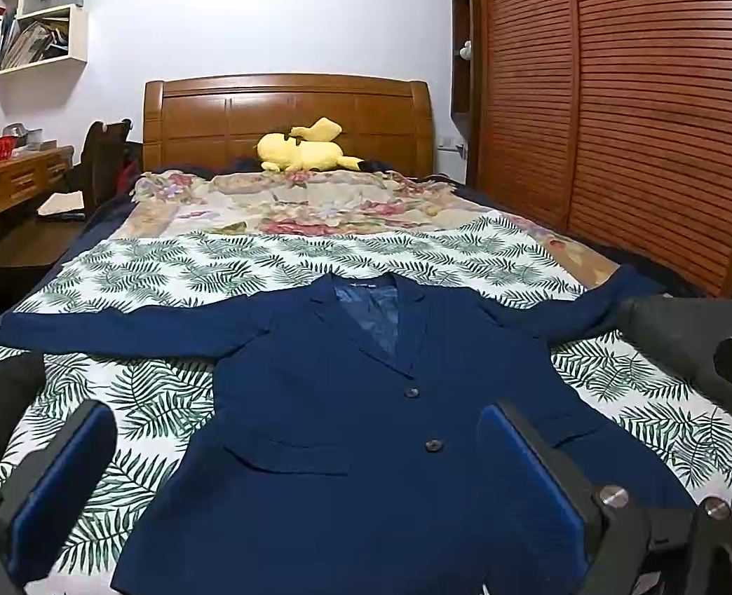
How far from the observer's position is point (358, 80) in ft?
6.619

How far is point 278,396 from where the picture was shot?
0.504m

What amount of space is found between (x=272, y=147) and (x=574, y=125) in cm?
126.6

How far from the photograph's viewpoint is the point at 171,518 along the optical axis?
28.5cm

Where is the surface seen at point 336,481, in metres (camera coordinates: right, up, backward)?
(-0.024, -0.173, -0.380)

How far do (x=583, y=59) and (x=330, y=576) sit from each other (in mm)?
1471

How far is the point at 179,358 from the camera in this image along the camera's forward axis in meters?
0.560

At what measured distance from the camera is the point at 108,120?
5.870ft

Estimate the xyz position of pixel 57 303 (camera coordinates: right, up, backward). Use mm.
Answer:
(-594, -17, -680)

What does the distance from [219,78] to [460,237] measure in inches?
58.29

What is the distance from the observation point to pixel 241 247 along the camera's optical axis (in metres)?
1.048

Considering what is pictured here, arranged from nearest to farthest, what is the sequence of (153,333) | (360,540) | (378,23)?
(360,540)
(153,333)
(378,23)

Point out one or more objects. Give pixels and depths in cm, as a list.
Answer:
- yellow plush toy (303, 150): 185.1 cm
- wardrobe (618, 93): 100.9 cm
- bed (303, 262): 96.1 cm
- navy blue blazer (360, 444): 43.5 cm

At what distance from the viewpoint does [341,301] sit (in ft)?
2.556

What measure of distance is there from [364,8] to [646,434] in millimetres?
2262

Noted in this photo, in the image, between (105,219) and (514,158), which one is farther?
(514,158)

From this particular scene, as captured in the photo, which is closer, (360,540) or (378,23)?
(360,540)

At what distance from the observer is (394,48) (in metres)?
2.038
